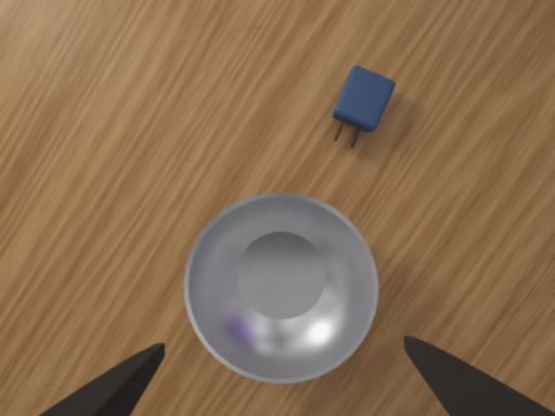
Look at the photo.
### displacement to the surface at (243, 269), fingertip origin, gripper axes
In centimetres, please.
left 2.9 cm, up 1.0 cm, forward 9.6 cm

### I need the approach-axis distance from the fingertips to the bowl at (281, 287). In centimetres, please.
9.5 cm

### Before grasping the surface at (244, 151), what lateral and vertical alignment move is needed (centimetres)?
left 2.8 cm, up 9.7 cm

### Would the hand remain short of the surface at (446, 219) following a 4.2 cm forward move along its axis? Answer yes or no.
yes

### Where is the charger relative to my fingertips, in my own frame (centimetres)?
right 5.4 cm, up 12.8 cm, forward 8.0 cm

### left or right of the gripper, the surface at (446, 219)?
right

